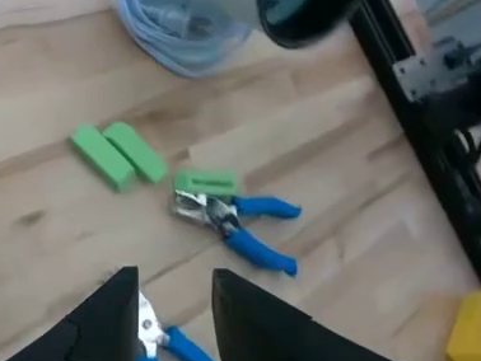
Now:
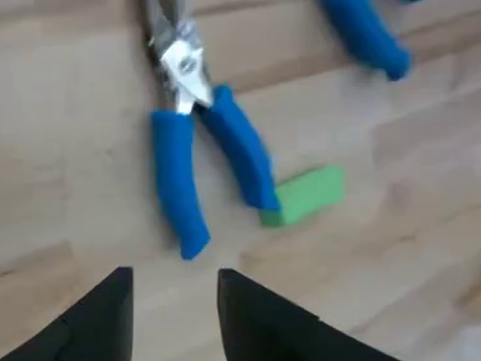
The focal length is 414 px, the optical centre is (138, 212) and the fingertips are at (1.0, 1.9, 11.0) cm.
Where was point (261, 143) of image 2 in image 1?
[209, 357]
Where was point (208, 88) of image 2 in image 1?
[163, 333]
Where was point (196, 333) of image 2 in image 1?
out of view
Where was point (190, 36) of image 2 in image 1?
[145, 303]
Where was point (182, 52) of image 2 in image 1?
[142, 317]
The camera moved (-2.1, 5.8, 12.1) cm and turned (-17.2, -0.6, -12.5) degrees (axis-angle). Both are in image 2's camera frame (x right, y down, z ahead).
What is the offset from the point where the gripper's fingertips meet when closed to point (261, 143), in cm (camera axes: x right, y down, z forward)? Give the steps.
Same point in image 1: (209, 357)
Lens distortion: small
With the camera's turn undone = (209, 357) rotated by (17.2, 0.6, 12.5) degrees = (191, 240)
Parallax in y = 240 - 143 = 97 px
Pixels from centre = 240 - 212 = 28 px
Depth = (focal length × move down - pixels from centre × move ahead) / parallax = (414 × 5.8 - 28 × 12.1) / 97 = (2401.2 - 338.8) / 97 = 2062.4 / 97 = 21.3 cm
Right of the camera = (x - centre x) × depth / focal length = (261 - 138) × 21.3 / 414 = 6.3 cm
Down from the camera = (y - centre y) × depth / focal length = (143 - 212) × 21.3 / 414 = -3.6 cm
Offset = (right, down, depth) - fingertips = (6.3, -3.6, 21.3) - (1.0, 1.9, 11.0) = (5.3, -5.5, 10.3) cm
Between the fingers? no
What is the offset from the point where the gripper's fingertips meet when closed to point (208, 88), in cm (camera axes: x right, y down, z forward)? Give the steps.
Same point in image 1: (163, 333)
Lens distortion: small
With the camera's turn undone = (163, 333) rotated by (17.2, 0.6, 12.5) degrees = (154, 209)
Parallax in y = 209 - 88 = 121 px
Pixels from centre = 209 - 212 = -3 px
Depth = (focal length × move down - pixels from centre × move ahead) / parallax = (414 × 5.8 - (-3) × 12.1) / 121 = (2401.2 - (-36.3)) / 121 = 2437.5 / 121 = 20.1 cm
Right of the camera = (x - centre x) × depth / focal length = (208 - 138) × 20.1 / 414 = 3.4 cm
Down from the camera = (y - centre y) × depth / focal length = (88 - 212) × 20.1 / 414 = -6.0 cm
Offset = (right, down, depth) - fingertips = (3.4, -6.0, 20.1) - (1.0, 1.9, 11.0) = (2.4, -7.9, 9.1) cm
Between the fingers? no
